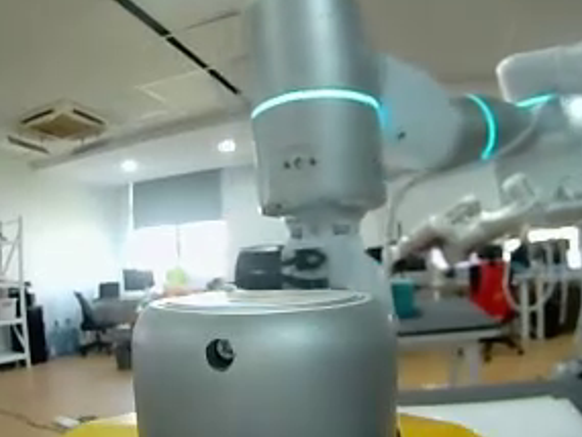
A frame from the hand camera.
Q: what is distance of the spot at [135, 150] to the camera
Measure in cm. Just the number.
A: 466.2
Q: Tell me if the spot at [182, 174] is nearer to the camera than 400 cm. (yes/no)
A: No.
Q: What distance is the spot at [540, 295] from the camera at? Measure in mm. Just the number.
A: 4172
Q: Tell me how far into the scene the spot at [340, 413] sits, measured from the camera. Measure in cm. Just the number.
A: 6.7
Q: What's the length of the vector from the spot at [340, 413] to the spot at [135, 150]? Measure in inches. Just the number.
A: 196.5
